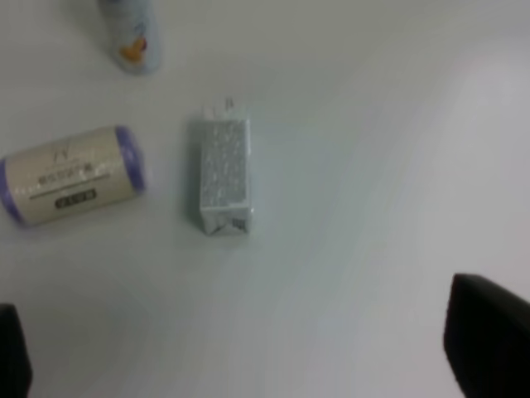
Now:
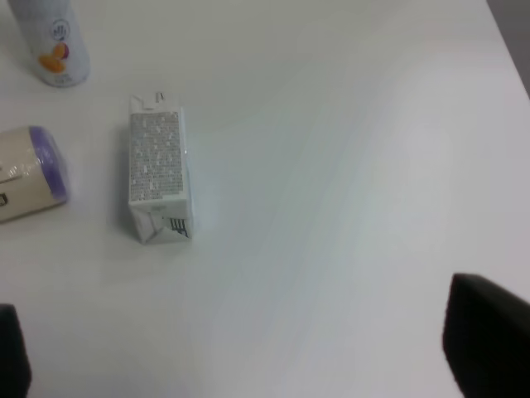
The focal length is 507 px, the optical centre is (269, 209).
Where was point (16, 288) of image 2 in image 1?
[102, 266]
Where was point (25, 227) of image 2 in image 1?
[108, 212]
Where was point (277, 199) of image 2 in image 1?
[329, 200]
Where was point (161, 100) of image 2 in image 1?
[230, 108]
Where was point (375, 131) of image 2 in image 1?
[429, 136]
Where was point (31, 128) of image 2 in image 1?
[116, 129]
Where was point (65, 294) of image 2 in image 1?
[141, 276]
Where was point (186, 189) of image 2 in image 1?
[248, 195]
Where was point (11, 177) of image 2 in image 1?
[100, 176]
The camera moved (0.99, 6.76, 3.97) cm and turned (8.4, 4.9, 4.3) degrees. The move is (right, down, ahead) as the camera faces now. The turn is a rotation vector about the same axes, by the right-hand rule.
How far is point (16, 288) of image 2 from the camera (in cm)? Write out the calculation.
In image 1: (102, 266)
Lens distortion: small
With the camera's turn undone = (102, 266) rotated by (-8.4, -4.9, -4.3) degrees = (54, 361)
Parallax in y = 361 - 288 = 73 px
Pixels from centre = 361 - 209 = 152 px
Depth = (focal length * move down - pixels from centre * move ahead) / parallax = (507 * 6.76 - 152 * 3.97) / 73 = (3427.32 - 603.44) / 73 = 2823.88 / 73 = 38.7 cm
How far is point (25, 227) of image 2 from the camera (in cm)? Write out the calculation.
In image 1: (108, 212)
Lens distortion: small
With the camera's turn undone = (108, 212) rotated by (-8.4, -4.9, -4.3) degrees = (60, 303)
Parallax in y = 303 - 227 = 76 px
Pixels from centre = 303 - 209 = 94 px
Depth = (focal length * move down - pixels from centre * move ahead) / parallax = (507 * 6.76 - 94 * 3.97) / 76 = (3427.32 - 373.18) / 76 = 3054.14 / 76 = 40.2 cm
